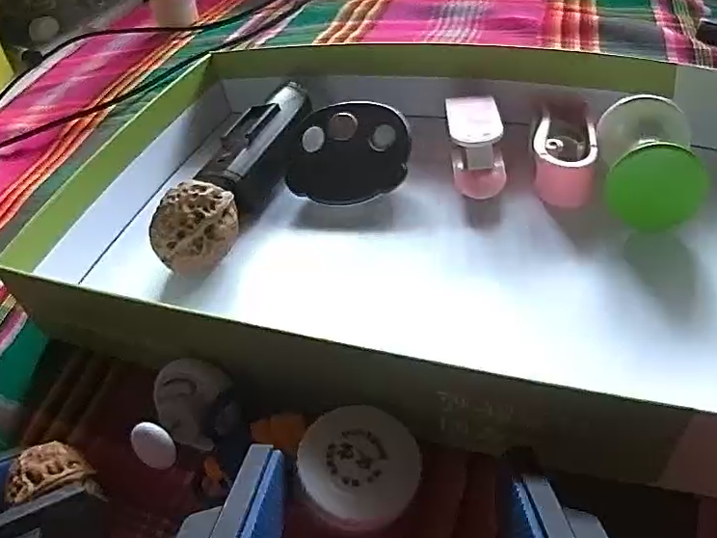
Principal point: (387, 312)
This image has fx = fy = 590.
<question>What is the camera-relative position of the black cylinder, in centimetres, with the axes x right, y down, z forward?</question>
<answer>-4.7, -6.2, 21.0</answer>
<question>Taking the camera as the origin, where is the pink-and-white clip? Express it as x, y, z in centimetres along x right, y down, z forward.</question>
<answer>3.1, -5.4, 19.0</answer>
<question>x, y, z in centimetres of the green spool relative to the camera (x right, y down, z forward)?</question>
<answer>8.0, -4.2, 15.8</answer>
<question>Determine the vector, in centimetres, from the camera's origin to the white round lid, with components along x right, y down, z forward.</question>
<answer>-0.5, 3.1, 12.0</answer>
